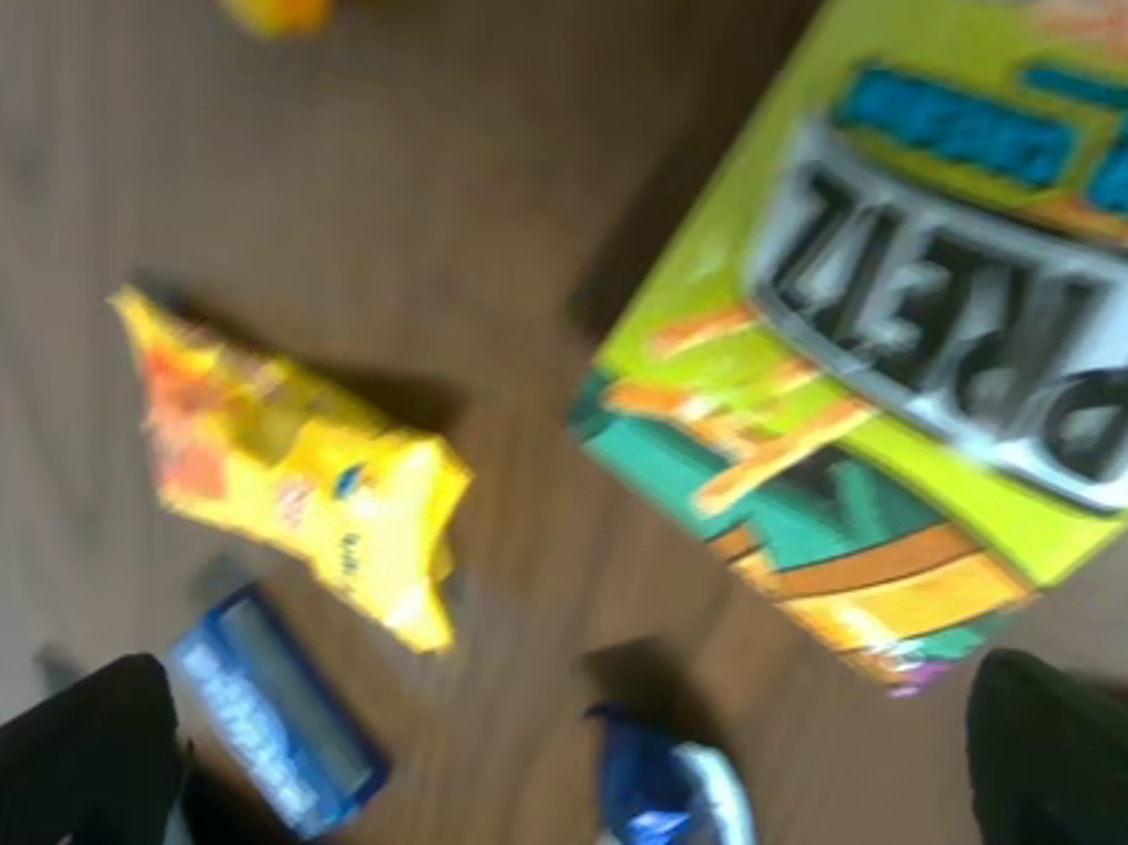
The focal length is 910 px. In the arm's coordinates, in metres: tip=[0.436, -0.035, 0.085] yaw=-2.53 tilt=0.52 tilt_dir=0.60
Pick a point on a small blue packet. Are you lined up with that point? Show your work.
Small blue packet: pixel (315, 764)
Going straight down, the gripper lands at: (773, 454)
Error right in the image ≈ -0.133 m
Error up in the image ≈ -0.148 m
Image right, in the arm's axes = (cos(yaw), sin(yaw)) = (cos(-2.53), sin(-2.53)) = (-0.819, -0.574)
Image up, in the arm's axes = (-sin(yaw), cos(yaw)) = (0.574, -0.819)
Move = error right * image right + error up * image up = -0.133 * (-0.819, -0.574) + (-0.148) * (0.574, -0.819) = (0.024, 0.198) m
New position = tip + move = (0.436, -0.035) + (0.024, 0.198) = (0.460, 0.163) m
Length of the move = sqrt(0.024^2 + 0.198^2) = 0.199 m
Lined up (within 0.02 m)? 0.199 >= 0.02, so no
